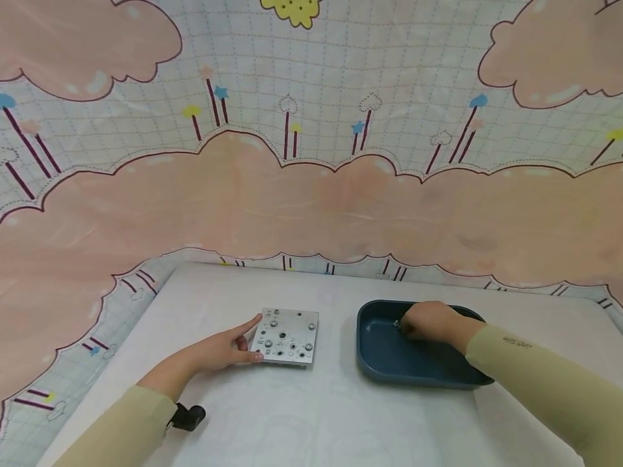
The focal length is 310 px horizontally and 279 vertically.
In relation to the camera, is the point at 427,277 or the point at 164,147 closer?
the point at 164,147

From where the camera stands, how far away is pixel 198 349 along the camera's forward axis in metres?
0.494

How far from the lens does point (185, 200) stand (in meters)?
0.576

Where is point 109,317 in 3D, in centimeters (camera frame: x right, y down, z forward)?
(-38.3, 17.7, 61.4)

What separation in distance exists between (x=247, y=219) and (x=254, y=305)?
22.3 cm

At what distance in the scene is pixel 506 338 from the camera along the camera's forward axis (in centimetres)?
40.9

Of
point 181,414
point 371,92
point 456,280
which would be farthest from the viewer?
point 456,280

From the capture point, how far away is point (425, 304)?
1.846 ft

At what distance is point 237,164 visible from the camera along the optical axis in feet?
1.718

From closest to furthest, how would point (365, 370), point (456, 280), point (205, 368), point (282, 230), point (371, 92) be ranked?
point (371, 92), point (205, 368), point (365, 370), point (282, 230), point (456, 280)

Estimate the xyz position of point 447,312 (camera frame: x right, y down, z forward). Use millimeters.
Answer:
(235, 151, 525)

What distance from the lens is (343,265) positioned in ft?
2.406

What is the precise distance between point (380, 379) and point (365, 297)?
0.678 ft

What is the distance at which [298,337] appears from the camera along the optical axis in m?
0.584

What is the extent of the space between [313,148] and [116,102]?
10.25 inches

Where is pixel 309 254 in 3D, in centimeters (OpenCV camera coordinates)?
(-0.5, 5.2, 70.2)

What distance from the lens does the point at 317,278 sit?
0.768 meters

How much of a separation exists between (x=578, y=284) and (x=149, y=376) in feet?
2.730

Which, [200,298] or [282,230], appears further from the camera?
[200,298]

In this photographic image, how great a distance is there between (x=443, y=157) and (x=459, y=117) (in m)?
0.071

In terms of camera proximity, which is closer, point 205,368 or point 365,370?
point 205,368

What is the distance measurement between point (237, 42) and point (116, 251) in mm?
439

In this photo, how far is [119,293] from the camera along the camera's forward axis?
24.56 inches
